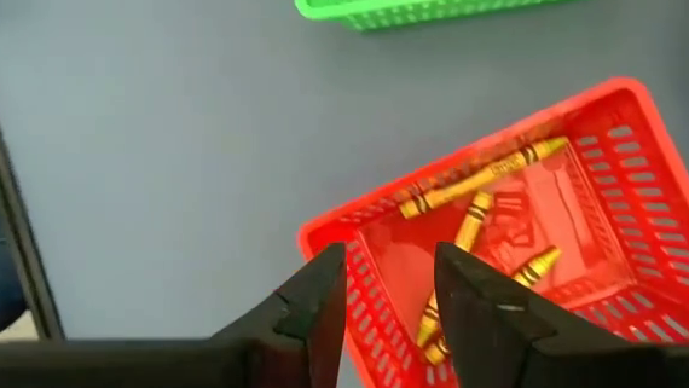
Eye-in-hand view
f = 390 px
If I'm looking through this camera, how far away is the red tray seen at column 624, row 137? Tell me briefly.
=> It's 0.161 m away.
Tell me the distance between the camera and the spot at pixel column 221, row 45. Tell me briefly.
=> 0.242 m or so.
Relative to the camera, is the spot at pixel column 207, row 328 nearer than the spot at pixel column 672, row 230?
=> no
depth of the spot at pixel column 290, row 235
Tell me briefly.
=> Around 0.239 m.
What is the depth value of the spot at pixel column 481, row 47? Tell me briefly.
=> Maybe 0.208 m.
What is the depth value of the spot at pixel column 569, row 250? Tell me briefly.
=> Depth: 0.202 m.
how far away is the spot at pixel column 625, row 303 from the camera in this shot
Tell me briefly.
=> Close to 0.190 m.
